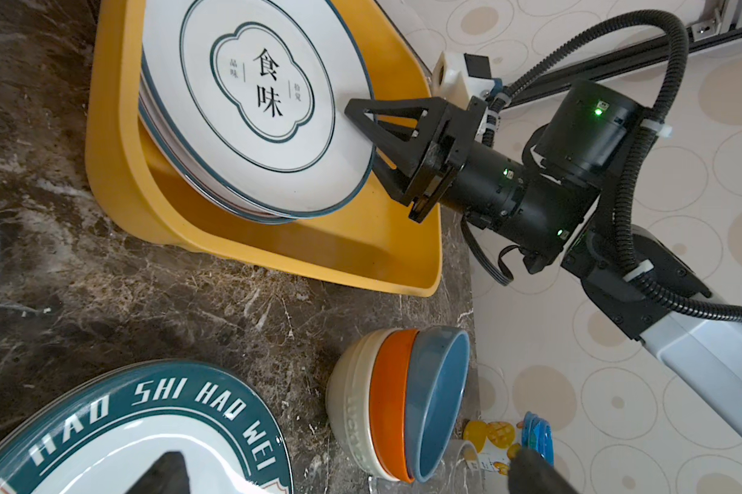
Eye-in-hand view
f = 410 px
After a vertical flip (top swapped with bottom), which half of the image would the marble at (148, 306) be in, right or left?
left

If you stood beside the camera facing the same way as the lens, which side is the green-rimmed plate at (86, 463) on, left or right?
left

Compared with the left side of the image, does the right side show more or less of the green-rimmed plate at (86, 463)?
less

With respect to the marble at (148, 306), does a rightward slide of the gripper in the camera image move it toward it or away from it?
away from it

